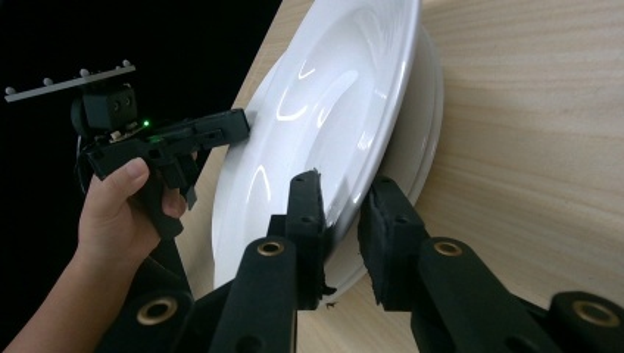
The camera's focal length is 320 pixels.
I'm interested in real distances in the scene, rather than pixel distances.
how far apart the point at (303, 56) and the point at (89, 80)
17.1 cm
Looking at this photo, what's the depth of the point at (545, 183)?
13.1 cm
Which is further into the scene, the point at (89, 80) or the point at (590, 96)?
The point at (89, 80)
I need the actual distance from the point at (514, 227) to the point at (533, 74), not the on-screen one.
7.4 cm
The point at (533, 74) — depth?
15.0 cm
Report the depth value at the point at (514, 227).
13.4 cm
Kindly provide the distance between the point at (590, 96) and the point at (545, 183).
3.9 cm
